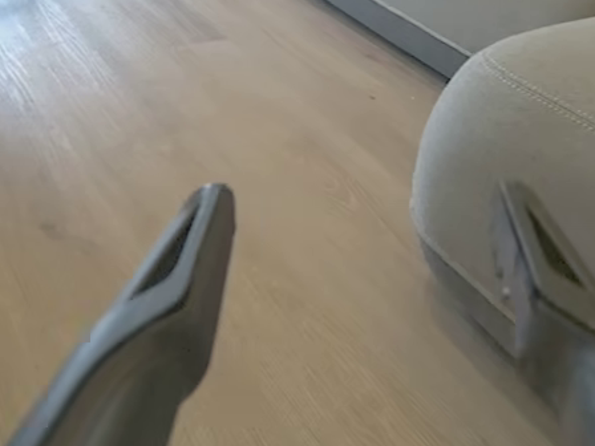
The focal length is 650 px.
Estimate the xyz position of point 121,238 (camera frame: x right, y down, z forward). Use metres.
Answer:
(-0.225, 0.016, 0.888)

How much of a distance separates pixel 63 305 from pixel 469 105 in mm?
511

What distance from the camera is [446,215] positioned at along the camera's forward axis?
0.689 m

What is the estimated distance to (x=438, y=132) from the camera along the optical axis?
2.187 ft

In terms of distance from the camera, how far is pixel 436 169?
0.683 m

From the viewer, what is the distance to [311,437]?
68.3 centimetres

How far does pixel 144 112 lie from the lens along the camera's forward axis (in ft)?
3.649

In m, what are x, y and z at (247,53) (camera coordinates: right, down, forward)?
(-0.103, -0.341, 1.298)

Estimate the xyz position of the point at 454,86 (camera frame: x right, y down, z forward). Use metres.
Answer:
(0.160, -0.140, 0.646)

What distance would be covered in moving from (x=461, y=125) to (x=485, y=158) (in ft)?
0.147

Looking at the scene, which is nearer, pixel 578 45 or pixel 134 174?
pixel 578 45

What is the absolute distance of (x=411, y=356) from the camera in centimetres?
76.0

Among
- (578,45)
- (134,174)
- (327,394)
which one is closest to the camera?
(578,45)

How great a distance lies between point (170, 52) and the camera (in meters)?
1.284

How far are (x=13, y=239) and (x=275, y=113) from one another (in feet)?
1.505

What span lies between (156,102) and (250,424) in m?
0.637

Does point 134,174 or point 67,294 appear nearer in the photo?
point 67,294

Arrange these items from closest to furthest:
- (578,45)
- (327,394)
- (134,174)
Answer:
(578,45) < (327,394) < (134,174)

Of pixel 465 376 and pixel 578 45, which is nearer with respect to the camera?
pixel 578 45

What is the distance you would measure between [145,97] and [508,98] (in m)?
0.736

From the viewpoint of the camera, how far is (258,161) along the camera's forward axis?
3.386 feet

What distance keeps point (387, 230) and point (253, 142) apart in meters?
0.282

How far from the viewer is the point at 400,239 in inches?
35.65
